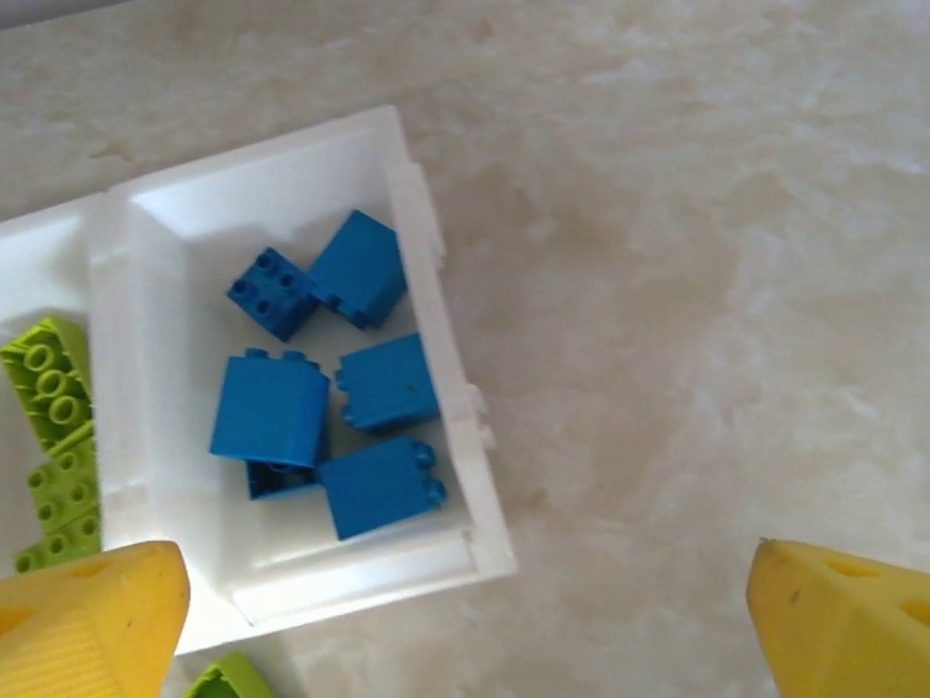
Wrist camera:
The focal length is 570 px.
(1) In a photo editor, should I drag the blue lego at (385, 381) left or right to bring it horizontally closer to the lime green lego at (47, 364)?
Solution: left
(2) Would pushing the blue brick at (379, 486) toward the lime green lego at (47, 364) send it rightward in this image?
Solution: no
